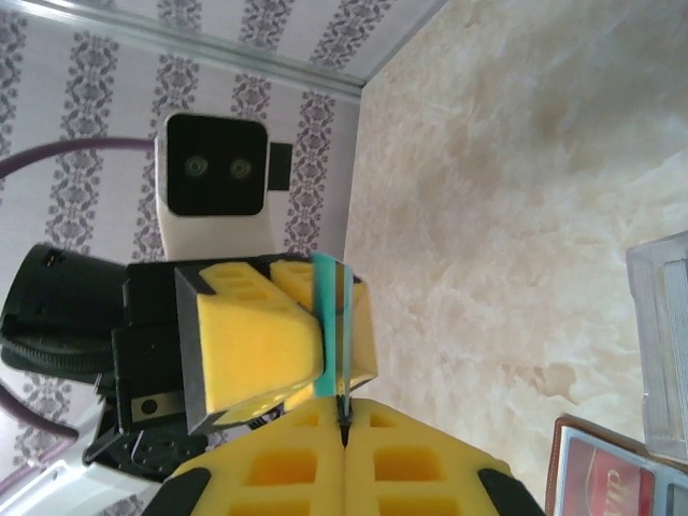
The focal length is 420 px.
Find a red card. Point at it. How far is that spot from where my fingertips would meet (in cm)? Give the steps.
Where the fingertips would meet: at (347, 422), depth: about 9.3 cm
Red card: at (605, 484), depth: about 25.9 cm
Forward = object depth - fingertip depth = 25.9 - 9.3 = 16.6 cm
Right of the fingertips: about 16.1 cm
Down from the fingertips: about 10.2 cm
Total distance = sqrt(forward^2 + right^2 + down^2) = sqrt(16.6^2 + 16.1^2 + 10.2^2) = 25.3 cm
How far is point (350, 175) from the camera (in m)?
0.876
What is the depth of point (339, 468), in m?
0.063
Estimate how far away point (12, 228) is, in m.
0.682
